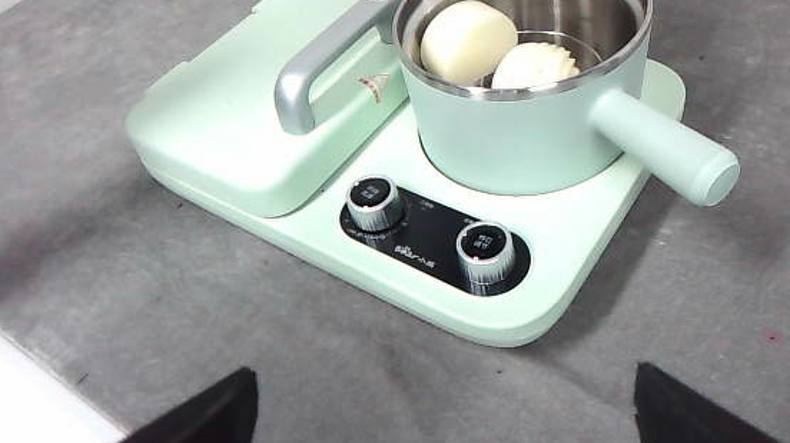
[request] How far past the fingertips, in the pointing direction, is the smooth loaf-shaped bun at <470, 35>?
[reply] About 13.1 in, forward only.
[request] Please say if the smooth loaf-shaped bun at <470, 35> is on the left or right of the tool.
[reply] Right, that's it.
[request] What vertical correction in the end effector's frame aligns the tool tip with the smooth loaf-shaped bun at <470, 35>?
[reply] The gripper should go 1.6 in up.
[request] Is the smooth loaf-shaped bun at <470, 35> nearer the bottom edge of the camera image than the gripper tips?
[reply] No.
